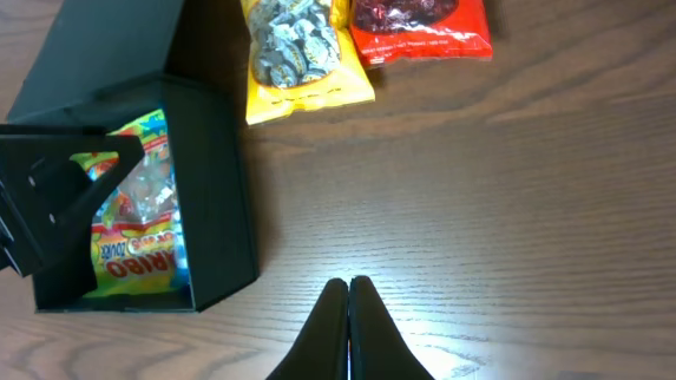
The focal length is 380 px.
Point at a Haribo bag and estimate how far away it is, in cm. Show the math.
Pixel: (419, 13)
Opposite edges: (353, 11), (482, 3)
Apparent size = √((482 − 353)² + (11 − 3)²) = 129 px
Physical size ≈ 9.1 cm
Distance from the camera = focal length × physical size ÷ apparent size = 380 × 9.1 ÷ 129 = 26.8 cm
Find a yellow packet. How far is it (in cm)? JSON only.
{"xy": [306, 73], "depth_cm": 30.2}
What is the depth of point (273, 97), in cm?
31.4
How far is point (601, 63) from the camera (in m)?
0.250
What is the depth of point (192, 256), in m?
0.288
